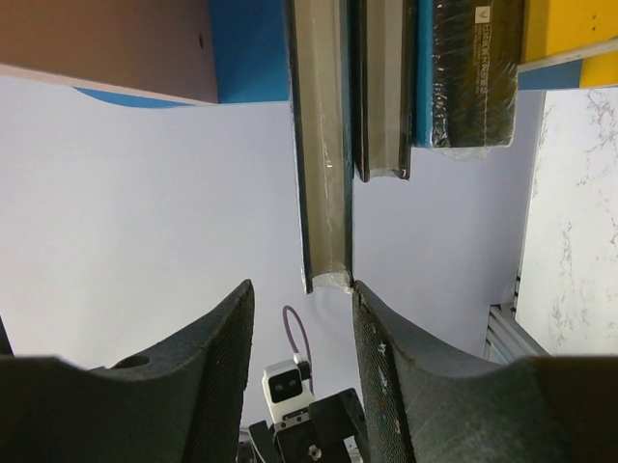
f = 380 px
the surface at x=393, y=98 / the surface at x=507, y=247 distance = 63.7 centimeters.
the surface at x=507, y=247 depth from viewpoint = 66.1 centimeters.
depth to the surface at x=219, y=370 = 8.1 centimeters.
